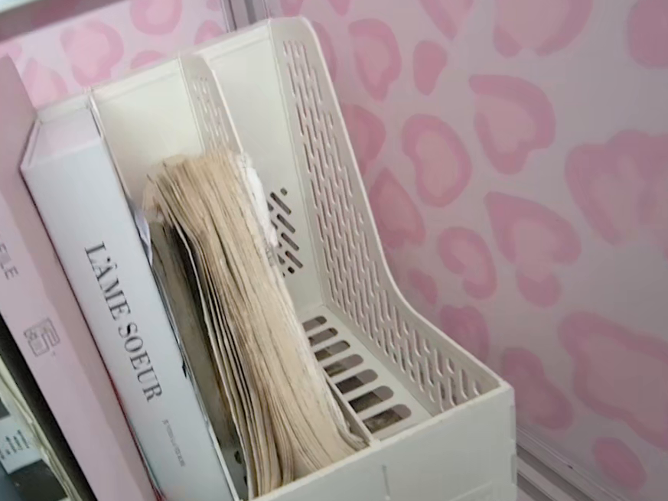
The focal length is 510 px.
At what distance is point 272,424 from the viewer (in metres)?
0.277

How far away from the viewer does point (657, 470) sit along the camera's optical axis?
0.387 meters

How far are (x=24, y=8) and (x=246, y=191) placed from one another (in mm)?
320

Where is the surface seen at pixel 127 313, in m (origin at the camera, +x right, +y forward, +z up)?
(-0.112, 0.262, -0.032)

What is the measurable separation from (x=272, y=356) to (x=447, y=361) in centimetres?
13.2

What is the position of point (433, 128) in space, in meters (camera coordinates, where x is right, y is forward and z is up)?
(0.068, 0.430, 0.085)

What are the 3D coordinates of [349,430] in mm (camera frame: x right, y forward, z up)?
(6, 294, -93)

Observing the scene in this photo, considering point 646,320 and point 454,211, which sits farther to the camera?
point 454,211

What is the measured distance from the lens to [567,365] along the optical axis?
41.4 centimetres

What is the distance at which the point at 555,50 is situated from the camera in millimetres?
335

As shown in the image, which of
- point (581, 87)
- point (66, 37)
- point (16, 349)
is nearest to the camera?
point (16, 349)

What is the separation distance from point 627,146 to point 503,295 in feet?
0.472

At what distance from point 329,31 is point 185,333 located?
0.968 ft

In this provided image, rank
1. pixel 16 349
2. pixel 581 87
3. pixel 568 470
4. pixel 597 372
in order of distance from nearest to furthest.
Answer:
pixel 16 349 < pixel 581 87 < pixel 597 372 < pixel 568 470

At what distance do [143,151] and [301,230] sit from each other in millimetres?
168

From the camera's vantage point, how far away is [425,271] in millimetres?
502

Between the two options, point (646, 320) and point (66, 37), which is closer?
point (646, 320)

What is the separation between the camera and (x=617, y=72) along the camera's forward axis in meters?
0.316

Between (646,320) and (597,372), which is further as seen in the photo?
(597,372)

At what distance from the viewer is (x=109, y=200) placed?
0.784 feet

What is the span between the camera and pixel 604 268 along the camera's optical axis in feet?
1.193

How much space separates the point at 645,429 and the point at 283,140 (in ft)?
1.040

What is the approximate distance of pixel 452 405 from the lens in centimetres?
38.2
